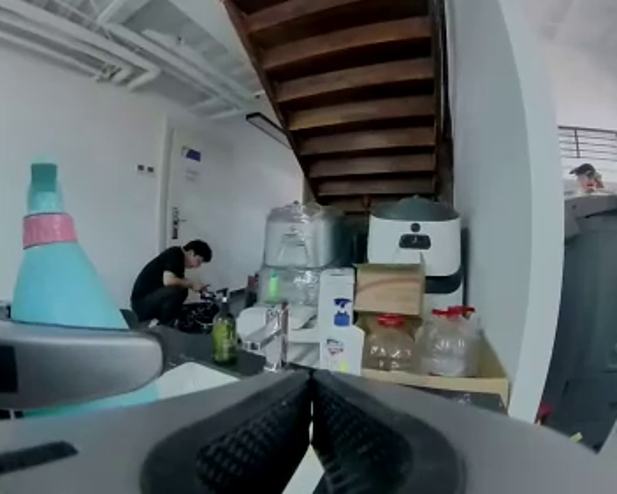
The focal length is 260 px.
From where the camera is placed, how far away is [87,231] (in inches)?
74.16

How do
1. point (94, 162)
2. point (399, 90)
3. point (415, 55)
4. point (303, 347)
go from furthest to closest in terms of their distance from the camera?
point (94, 162) → point (399, 90) → point (415, 55) → point (303, 347)

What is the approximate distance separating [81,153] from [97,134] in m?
0.226

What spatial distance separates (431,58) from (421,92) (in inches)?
10.55

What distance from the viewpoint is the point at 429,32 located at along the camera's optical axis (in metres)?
1.208

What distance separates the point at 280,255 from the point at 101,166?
180.2 cm

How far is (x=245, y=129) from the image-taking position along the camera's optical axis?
3444 millimetres

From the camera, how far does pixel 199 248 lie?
2.263 m

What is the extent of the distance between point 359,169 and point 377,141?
35.4 cm

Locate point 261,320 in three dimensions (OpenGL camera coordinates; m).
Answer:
(-0.260, -0.403, -1.412)

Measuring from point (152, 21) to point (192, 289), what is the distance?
7.226ft

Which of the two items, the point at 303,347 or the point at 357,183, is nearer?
the point at 303,347

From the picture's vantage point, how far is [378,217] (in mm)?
1465

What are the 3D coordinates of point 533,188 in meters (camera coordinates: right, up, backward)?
(0.586, 0.151, -0.552)

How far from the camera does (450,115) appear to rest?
2052mm

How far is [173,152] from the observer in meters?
2.550

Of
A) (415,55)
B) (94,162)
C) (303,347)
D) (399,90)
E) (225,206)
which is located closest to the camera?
(303,347)

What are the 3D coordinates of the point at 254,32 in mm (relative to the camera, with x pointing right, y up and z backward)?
(-374, 1414, -1451)

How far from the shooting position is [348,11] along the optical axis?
1.254 metres

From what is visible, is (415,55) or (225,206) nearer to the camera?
(415,55)

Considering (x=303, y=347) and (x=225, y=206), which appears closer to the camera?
(x=303, y=347)

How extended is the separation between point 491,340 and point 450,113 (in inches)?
80.61

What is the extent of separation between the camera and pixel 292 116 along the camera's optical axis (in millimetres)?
2072
